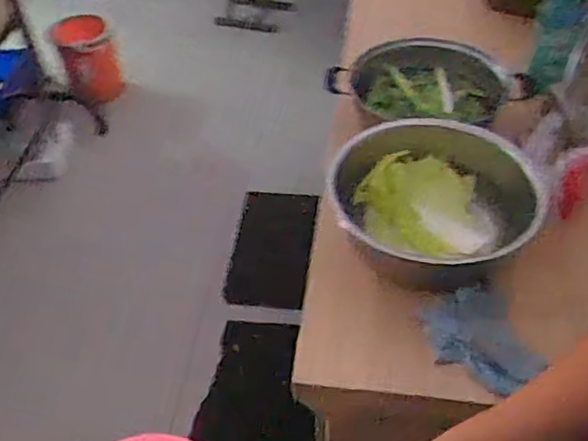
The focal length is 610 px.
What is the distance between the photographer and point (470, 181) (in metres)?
0.91

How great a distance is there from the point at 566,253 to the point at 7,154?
194.0 cm

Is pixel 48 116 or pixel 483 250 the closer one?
pixel 483 250

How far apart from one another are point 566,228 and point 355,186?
31.3 cm

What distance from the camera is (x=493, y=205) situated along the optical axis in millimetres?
886

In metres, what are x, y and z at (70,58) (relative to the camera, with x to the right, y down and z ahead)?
(-0.860, -0.625, 2.357)

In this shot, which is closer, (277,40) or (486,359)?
(486,359)

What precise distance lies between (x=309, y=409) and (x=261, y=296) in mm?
671

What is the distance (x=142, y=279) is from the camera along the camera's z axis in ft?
6.55

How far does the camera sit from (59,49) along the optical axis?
7.614 feet

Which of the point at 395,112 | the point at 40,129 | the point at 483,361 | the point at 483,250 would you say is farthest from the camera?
the point at 40,129

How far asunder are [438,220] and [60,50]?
192.1 centimetres

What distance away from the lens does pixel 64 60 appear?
233.7cm

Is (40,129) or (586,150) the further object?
(40,129)

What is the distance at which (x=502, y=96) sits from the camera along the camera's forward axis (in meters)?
1.08

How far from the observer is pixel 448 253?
837mm

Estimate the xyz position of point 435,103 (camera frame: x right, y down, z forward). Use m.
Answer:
(0.253, -0.209, 1.095)

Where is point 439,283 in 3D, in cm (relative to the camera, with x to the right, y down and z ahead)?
(20.0, 8.7, 84.0)

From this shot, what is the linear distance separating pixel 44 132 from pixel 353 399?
1836mm

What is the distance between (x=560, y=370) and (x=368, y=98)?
75.8cm

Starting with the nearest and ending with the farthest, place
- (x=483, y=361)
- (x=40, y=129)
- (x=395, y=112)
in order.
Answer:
(x=483, y=361) < (x=395, y=112) < (x=40, y=129)

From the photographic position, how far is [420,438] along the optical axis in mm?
704

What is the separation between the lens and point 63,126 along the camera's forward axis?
2224 mm
